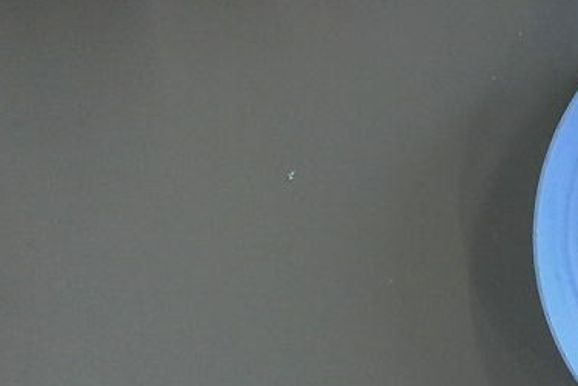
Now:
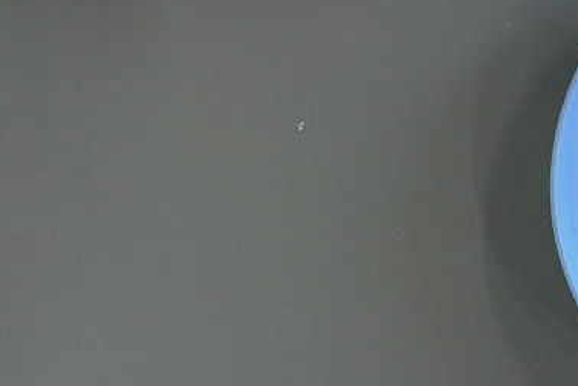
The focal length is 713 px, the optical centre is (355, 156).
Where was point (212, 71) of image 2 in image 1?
[206, 121]
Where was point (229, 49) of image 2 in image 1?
[223, 100]
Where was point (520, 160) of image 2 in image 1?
[506, 208]
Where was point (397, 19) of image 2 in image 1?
[386, 71]
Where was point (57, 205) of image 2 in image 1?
[54, 252]
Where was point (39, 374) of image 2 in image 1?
out of view
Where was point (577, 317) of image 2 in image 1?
[563, 362]
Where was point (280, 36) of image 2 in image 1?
[272, 87]
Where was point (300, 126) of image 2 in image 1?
[290, 176]
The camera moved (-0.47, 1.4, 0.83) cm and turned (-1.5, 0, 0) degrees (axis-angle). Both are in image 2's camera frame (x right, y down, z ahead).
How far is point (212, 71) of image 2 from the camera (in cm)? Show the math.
Match in image 1: (206, 121)
Lens distortion: small
Without the rotation = (206, 121) rotated by (1.5, 0, 0) degrees = (206, 102)
Disparity in y = 102 − 71 = 31 px
Pixels from centre = 102 − 156 = -54 px
Depth = (focal length × move down − pixels from centre × move ahead) / disparity = (713 × 1.4 − (-54) × 0.83) / 31 = (998.2 − (-44.82)) / 31 = 1043.02 / 31 = 33.6 cm
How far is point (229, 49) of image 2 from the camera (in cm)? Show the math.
Match in image 1: (223, 100)
Lens distortion: small
Without the rotation = (223, 100) rotated by (1.5, 0, 0) degrees = (223, 81)
Disparity in y = 81 − 49 = 32 px
Pixels from centre = 81 − 156 = -75 px
Depth = (focal length × move down − pixels from centre × move ahead) / disparity = (713 × 1.4 − (-75) × 0.83) / 32 = (998.2 − (-62.25)) / 32 = 1060.45 / 32 = 33.1 cm
